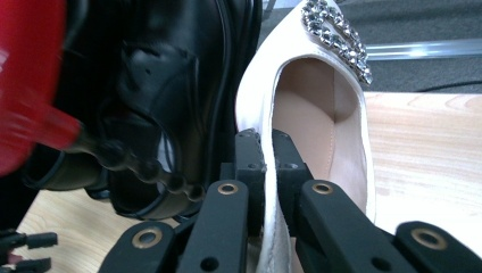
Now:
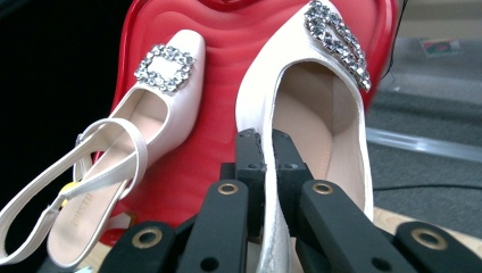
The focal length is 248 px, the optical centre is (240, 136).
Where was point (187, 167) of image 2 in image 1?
out of view
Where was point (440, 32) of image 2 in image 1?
out of view
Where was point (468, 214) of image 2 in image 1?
hidden
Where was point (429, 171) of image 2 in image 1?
[416, 77]
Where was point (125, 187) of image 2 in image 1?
out of view
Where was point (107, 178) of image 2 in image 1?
out of view
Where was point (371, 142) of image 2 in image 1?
hidden
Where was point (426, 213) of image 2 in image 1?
hidden
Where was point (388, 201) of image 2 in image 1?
hidden
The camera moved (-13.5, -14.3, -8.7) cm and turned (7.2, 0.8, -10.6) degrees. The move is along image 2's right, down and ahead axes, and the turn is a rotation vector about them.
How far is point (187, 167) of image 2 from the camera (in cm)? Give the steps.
In image 1: out of view, so can't triangulate
Depth ≈ 24.8 cm
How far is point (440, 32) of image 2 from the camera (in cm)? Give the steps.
In image 1: out of view, so can't triangulate
Depth ≈ 118.4 cm
